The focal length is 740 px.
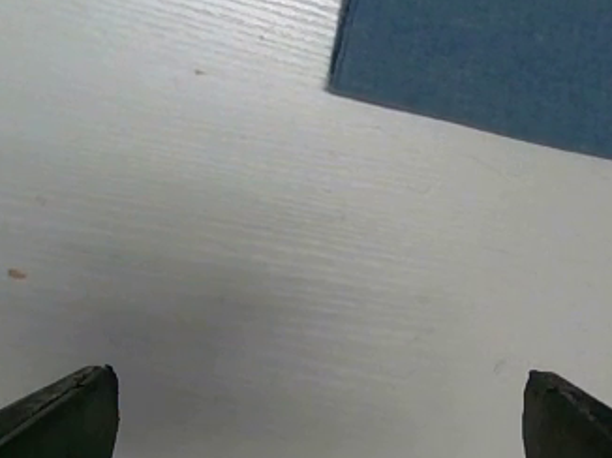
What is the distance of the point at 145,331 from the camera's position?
29.2 centimetres

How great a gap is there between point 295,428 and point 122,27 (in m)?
0.17

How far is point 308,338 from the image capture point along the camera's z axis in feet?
0.98

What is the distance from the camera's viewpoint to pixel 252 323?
0.972ft

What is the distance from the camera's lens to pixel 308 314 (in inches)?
11.74

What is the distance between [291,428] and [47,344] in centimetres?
10.4

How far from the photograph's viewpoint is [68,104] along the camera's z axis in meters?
0.27

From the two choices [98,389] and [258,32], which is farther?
[258,32]

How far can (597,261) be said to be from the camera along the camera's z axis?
310mm

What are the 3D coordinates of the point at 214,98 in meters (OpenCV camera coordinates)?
(-0.033, -0.047, 0.277)

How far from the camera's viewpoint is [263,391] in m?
0.30

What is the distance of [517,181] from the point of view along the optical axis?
29.8 cm

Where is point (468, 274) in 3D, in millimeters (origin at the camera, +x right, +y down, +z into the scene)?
(67, 19, 303)

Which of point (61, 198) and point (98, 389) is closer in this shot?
point (98, 389)

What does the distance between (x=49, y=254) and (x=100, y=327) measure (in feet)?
0.11

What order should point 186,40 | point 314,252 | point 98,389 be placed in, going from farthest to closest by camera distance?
point 314,252, point 186,40, point 98,389

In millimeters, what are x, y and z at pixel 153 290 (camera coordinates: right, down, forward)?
(-59, 24, 288)

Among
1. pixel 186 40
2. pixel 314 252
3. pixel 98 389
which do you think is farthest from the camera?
pixel 314 252

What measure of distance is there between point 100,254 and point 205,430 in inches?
3.34

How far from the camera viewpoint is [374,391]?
30.9cm

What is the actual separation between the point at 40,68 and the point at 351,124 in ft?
0.37

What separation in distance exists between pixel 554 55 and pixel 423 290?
0.10m

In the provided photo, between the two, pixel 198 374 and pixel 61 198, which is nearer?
pixel 61 198
